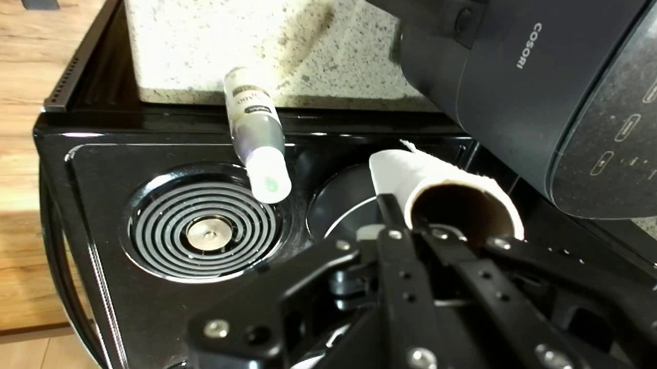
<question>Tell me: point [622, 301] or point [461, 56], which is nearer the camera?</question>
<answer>point [622, 301]</answer>
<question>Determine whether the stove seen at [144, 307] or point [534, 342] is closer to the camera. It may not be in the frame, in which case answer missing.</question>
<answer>point [534, 342]</answer>
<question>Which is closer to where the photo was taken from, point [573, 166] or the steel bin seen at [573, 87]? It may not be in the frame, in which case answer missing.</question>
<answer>missing</answer>
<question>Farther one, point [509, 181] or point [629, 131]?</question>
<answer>point [509, 181]</answer>
